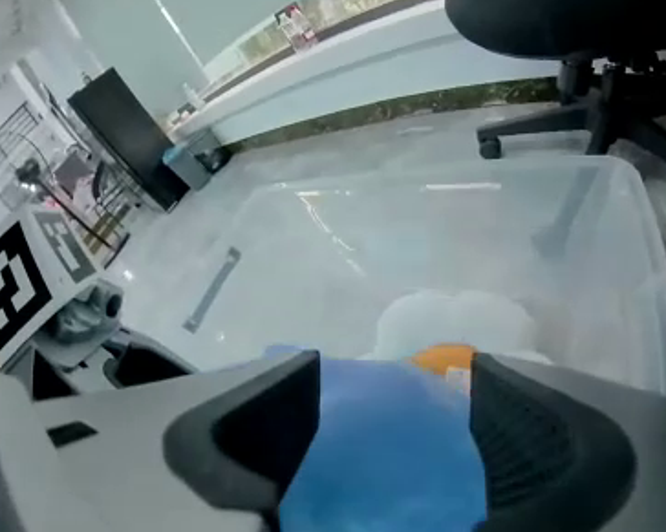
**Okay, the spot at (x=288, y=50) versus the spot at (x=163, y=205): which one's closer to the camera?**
Between the spot at (x=163, y=205) and the spot at (x=288, y=50), the nearer to the camera turns out to be the spot at (x=288, y=50).

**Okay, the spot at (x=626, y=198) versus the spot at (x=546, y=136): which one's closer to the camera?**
Between the spot at (x=546, y=136) and the spot at (x=626, y=198), the nearer to the camera turns out to be the spot at (x=626, y=198).

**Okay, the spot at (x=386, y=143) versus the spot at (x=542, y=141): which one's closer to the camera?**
Between the spot at (x=542, y=141) and the spot at (x=386, y=143), the nearer to the camera turns out to be the spot at (x=542, y=141).

